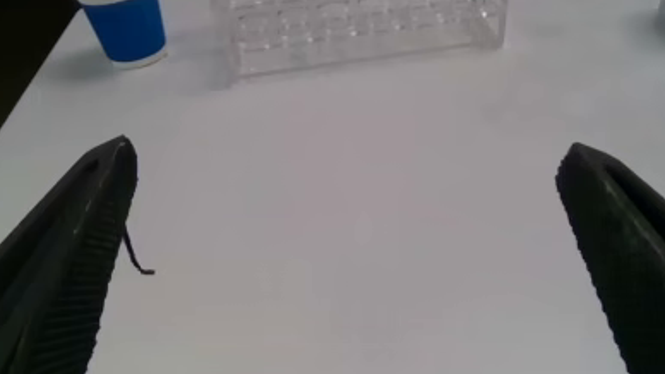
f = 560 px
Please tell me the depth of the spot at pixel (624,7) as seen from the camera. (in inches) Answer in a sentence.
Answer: From where the picture was taken, the spot at pixel (624,7) is about 19.8 inches away.
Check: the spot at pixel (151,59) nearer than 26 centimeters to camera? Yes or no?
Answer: No.
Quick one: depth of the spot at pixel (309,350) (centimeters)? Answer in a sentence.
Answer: From the lens, the spot at pixel (309,350) is about 27.9 centimeters away.
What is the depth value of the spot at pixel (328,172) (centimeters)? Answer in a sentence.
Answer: Looking through the camera, the spot at pixel (328,172) is about 37.6 centimeters away.
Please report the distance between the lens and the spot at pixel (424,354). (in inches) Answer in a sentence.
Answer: Along the camera's viewing axis, the spot at pixel (424,354) is 10.8 inches out.
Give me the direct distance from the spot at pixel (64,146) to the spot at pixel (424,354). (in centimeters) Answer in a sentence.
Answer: The actual distance between the spot at pixel (64,146) and the spot at pixel (424,354) is close to 32.2 centimeters.
